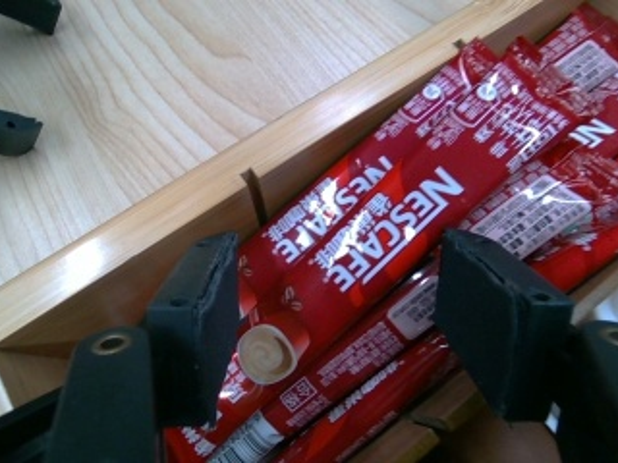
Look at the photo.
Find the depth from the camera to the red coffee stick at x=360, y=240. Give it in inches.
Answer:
It's 4.0in away.
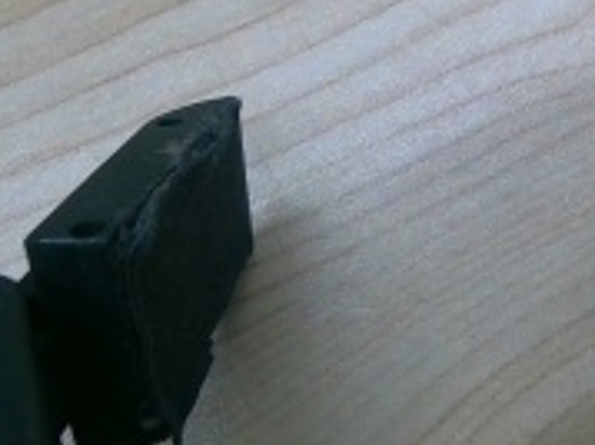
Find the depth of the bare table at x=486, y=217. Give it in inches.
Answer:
It's 4.0in away.
